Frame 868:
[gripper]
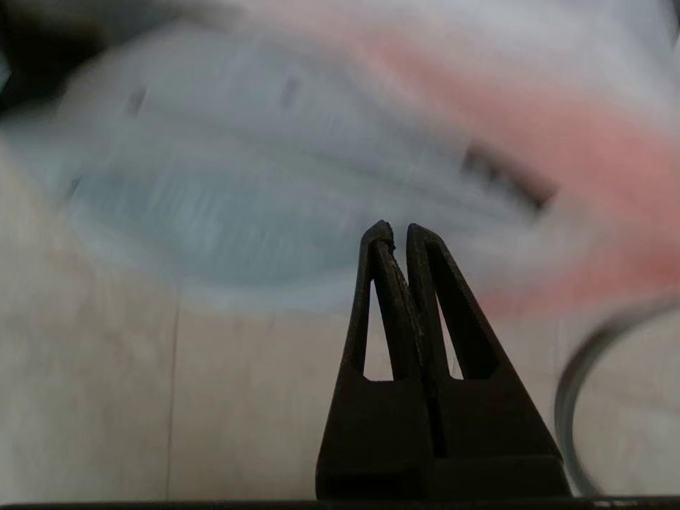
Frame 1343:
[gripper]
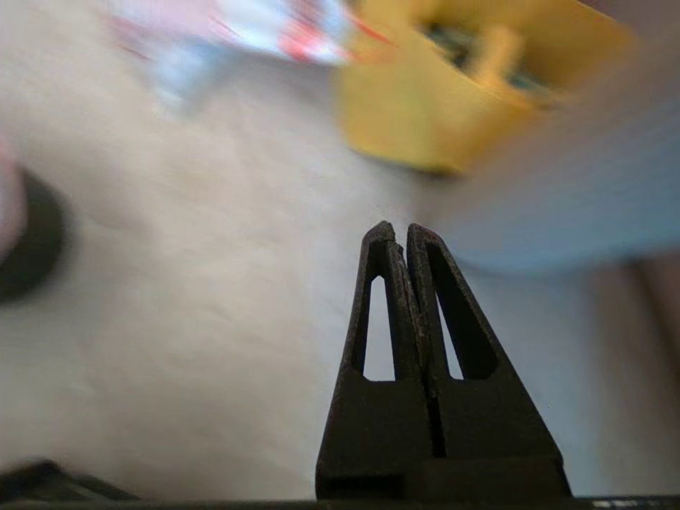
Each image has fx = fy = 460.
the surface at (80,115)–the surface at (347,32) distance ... 0.42 m
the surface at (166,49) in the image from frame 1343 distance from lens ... 0.66 m
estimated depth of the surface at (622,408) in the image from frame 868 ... 0.39 m
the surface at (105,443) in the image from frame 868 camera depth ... 0.58 m
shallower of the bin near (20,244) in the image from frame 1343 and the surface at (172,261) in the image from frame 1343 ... the bin near (20,244) in the image from frame 1343
